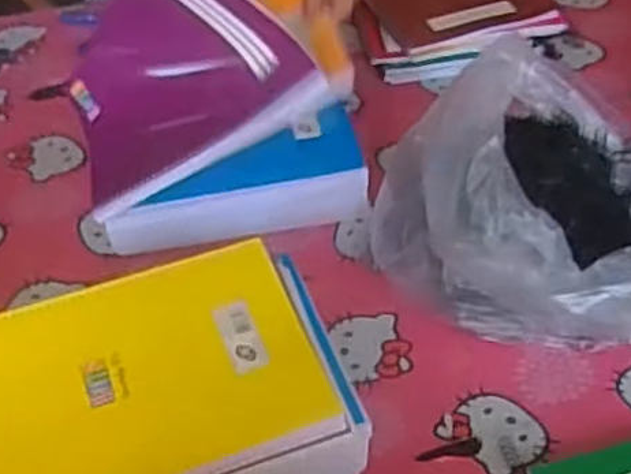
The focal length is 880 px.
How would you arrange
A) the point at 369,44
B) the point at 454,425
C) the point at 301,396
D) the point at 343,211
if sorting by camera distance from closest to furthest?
the point at 301,396 → the point at 454,425 → the point at 343,211 → the point at 369,44

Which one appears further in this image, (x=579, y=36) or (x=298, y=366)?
(x=579, y=36)

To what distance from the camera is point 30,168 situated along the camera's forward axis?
1.046 m

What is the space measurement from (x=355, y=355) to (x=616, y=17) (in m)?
0.694

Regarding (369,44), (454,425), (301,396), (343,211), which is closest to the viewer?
(301,396)

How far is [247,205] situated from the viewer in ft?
2.945

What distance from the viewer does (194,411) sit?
0.642 metres

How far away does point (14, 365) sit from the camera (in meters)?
0.668

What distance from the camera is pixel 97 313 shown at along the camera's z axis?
2.312 ft

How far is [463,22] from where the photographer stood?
3.695 ft

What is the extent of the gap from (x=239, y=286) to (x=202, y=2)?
11.20 inches

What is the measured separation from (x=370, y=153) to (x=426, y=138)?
21.4 cm

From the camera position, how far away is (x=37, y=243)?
3.100 feet

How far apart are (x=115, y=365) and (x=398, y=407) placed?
0.230 meters

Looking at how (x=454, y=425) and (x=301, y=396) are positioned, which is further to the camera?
(x=454, y=425)

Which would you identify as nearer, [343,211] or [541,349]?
[541,349]

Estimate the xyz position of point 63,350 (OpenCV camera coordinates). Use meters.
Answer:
(-0.186, 0.087, 0.680)

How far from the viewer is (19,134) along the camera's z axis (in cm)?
111.4

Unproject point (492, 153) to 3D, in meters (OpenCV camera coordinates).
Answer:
(0.141, -0.065, 0.693)

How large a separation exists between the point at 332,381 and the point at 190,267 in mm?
165

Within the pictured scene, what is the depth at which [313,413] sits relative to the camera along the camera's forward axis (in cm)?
62.6

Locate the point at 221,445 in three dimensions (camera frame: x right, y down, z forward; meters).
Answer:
(-0.065, 0.149, 0.624)

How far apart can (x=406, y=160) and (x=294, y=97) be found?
0.118 meters
